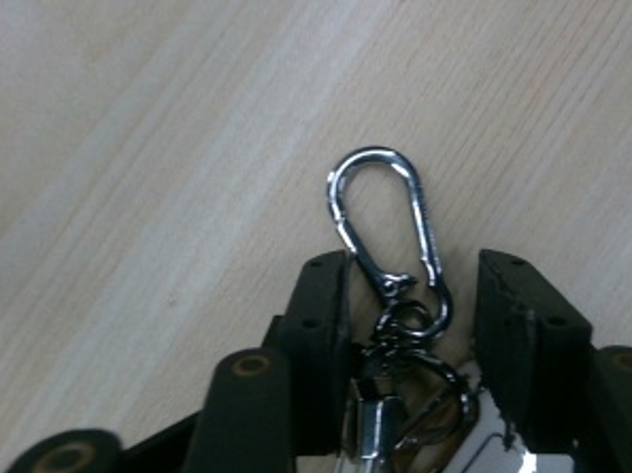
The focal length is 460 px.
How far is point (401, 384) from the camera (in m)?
0.097
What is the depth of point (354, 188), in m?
0.112
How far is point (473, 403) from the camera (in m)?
0.094
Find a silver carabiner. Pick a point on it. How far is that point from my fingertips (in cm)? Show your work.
Where the fingertips would meet: pixel (416, 286), depth ≈ 11.4 cm
Silver carabiner: pixel (390, 284), depth ≈ 10.6 cm
Forward = object depth − fingertip depth = 10.6 − 11.4 = -0.8 cm
Right of the fingertips ≈ -0.6 cm
Down from the fingertips ≈ -0.1 cm
Total distance = √(forward² + right² + down²) = √((-0.8)² + (-0.6)² + (-0.1)²) = 1.0 cm
